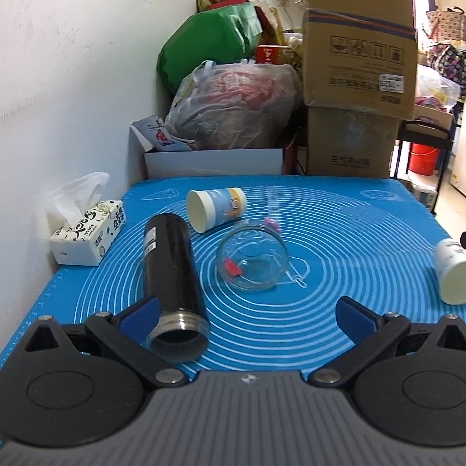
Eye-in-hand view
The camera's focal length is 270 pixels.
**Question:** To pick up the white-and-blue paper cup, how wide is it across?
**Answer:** 5.9cm.

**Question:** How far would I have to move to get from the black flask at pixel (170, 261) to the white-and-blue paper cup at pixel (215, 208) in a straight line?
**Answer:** 15.4cm.

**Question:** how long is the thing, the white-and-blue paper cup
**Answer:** 9.8cm.

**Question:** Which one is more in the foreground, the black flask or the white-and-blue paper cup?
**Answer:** The black flask.

